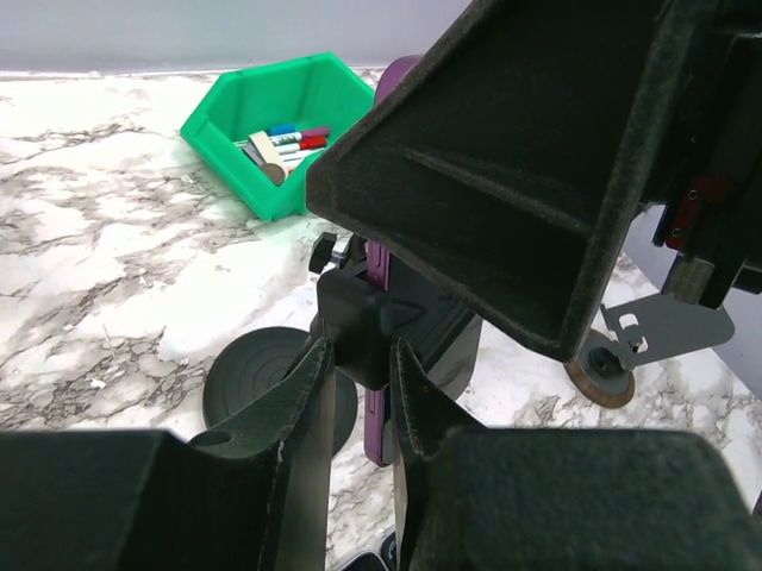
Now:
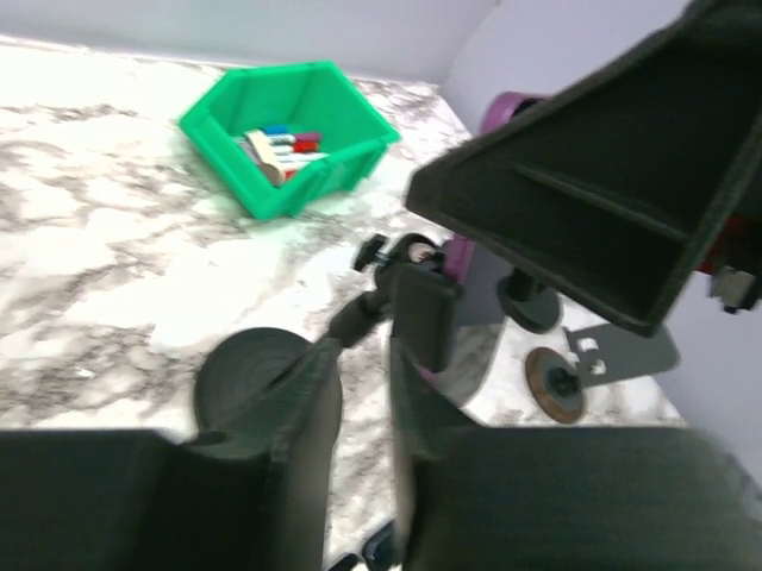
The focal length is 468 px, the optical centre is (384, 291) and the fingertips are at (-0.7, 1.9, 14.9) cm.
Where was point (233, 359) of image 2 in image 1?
[241, 361]
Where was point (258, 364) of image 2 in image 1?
[266, 365]
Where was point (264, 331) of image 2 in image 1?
[274, 330]
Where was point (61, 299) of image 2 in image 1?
[73, 313]
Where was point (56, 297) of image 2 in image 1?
[68, 313]
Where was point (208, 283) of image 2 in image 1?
[217, 287]
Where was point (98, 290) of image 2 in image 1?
[108, 303]
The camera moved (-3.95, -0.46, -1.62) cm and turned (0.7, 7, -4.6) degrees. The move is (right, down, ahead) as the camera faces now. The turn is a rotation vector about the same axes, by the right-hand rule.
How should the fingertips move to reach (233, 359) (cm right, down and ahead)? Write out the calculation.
Match in image 1: (241, 361)
Lens distortion: small
Corrected for the turn = (241, 361) rotated by (-0.7, -7, 4.6) degrees = (170, 356)
Parallax in x = 170 - 233 = -63 px
Pixels from centre = 170 - 384 = -214 px
Depth = (focal length * move right - pixels from centre * move ahead) / parallax = (468 * (-3.95) - (-214) * (-1.62)) / (-63) = (-1848.6 - 346.68) / (-63) = -2195.28 / (-63) = 34.8 cm
Right of the camera = (x - centre x) * depth / focal length = (233 - 384) * 34.8 / 468 = -11.2 cm
Down from the camera = (y - centre y) * depth / focal length = (359 - 291) * 34.8 / 468 = 5.1 cm
Offset = (right, down, depth) - fingertips = (-11.2, 5.1, 34.8) - (-0.7, 1.9, 14.9) = (-10.5, 3.2, 19.9) cm
Between the fingers? no
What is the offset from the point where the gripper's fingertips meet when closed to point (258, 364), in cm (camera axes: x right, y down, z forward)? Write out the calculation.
Match in image 1: (266, 365)
Lens distortion: small
Corrected for the turn = (266, 365) rotated by (-0.7, -7, 4.6) degrees = (197, 362)
Parallax in x = 197 - 258 = -61 px
Pixels from centre = 197 - 384 = -187 px
Depth = (focal length * move right - pixels from centre * move ahead) / parallax = (468 * (-3.95) - (-187) * (-1.62)) / (-61) = (-1848.6 - 302.94) / (-61) = -2151.54 / (-61) = 35.3 cm
Right of the camera = (x - centre x) * depth / focal length = (258 - 384) * 35.3 / 468 = -9.5 cm
Down from the camera = (y - centre y) * depth / focal length = (364 - 291) * 35.3 / 468 = 5.5 cm
Offset = (right, down, depth) - fingertips = (-9.5, 5.5, 35.3) - (-0.7, 1.9, 14.9) = (-8.8, 3.6, 20.4) cm
Between the fingers? no
